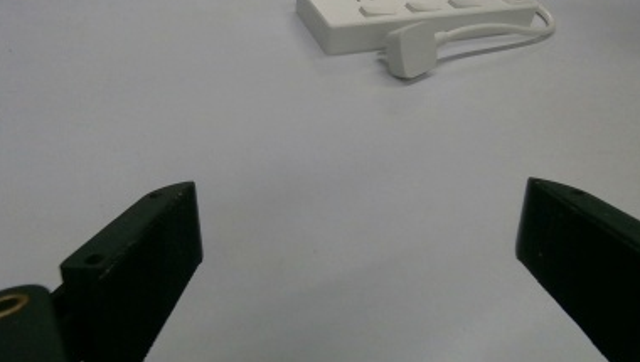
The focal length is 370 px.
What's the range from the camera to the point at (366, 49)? It's roughly 0.30 meters from the lens.
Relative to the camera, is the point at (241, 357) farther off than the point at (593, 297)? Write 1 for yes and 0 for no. 1
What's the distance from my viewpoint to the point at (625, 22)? 0.39 meters.
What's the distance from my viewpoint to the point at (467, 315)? The depth is 0.16 meters.
